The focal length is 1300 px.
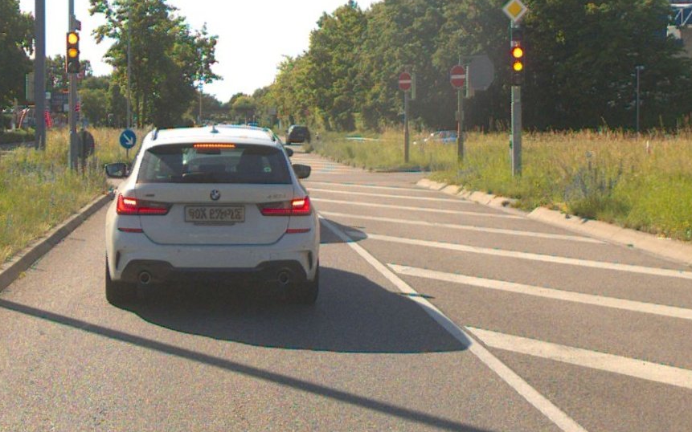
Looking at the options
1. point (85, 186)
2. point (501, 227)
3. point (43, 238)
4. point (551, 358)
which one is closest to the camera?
point (551, 358)

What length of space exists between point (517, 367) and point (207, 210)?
298 centimetres

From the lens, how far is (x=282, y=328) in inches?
396

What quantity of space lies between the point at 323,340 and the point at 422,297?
8.08 feet

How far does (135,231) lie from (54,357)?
2054 millimetres

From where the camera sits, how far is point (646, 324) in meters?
10.6

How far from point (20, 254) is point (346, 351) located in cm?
607

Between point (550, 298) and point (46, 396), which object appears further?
point (550, 298)

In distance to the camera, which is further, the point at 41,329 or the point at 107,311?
the point at 107,311

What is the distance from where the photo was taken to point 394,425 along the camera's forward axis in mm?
6843

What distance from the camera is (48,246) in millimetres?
15239

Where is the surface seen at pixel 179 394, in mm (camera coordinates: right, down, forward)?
(-954, 974, 7453)

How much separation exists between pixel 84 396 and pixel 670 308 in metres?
5.99

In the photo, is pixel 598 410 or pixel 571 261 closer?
pixel 598 410

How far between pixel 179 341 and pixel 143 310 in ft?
4.70

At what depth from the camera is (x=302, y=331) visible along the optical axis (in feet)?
32.1

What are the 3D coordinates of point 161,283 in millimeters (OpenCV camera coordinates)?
(-1526, 529, 10697)

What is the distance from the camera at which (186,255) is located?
1020cm

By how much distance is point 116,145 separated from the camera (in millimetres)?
47422

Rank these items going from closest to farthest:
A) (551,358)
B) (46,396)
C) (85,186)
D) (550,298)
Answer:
(46,396)
(551,358)
(550,298)
(85,186)

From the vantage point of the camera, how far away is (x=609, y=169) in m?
25.9

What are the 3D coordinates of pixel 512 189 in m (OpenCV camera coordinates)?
(3.28, -0.51, 26.15)

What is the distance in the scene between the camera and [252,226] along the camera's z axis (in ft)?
34.0
